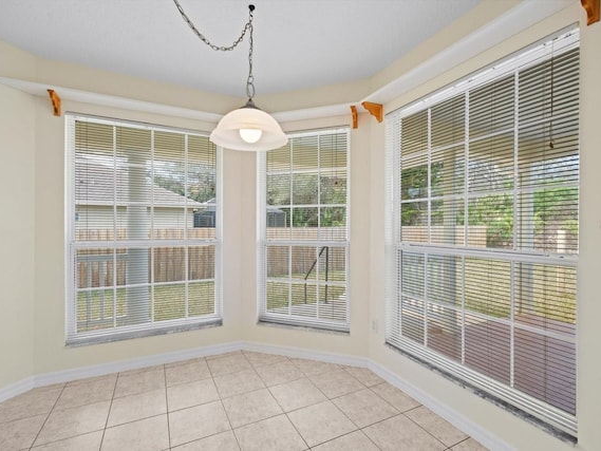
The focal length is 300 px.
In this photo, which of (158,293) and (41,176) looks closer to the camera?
(41,176)

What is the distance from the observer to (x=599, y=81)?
1.38 meters

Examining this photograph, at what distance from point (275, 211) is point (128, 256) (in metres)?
1.50

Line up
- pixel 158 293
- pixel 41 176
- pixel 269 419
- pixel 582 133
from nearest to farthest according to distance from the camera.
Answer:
pixel 582 133 → pixel 269 419 → pixel 41 176 → pixel 158 293

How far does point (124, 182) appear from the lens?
285 centimetres

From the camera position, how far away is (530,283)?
1712mm

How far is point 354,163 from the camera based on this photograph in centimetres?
291

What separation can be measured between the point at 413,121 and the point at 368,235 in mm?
1067

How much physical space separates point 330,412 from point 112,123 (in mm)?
3112

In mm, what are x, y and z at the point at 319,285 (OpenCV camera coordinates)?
(196, 624, 3080)

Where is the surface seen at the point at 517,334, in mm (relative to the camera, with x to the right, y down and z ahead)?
(1275, 641, 1755)

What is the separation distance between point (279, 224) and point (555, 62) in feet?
7.94

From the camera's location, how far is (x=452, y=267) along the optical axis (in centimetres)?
217

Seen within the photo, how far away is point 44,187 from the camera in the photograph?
99.6 inches

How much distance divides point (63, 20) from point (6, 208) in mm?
1462

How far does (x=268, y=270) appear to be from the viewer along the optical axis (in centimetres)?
325

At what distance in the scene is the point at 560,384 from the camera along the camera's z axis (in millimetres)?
1563

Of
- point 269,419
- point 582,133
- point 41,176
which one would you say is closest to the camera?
point 582,133

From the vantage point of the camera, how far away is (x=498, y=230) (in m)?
1.86

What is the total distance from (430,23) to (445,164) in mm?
958

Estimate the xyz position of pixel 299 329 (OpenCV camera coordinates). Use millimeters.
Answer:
(-12, 1077, 3094)

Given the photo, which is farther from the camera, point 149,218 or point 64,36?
point 149,218

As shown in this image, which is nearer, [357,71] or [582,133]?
[582,133]
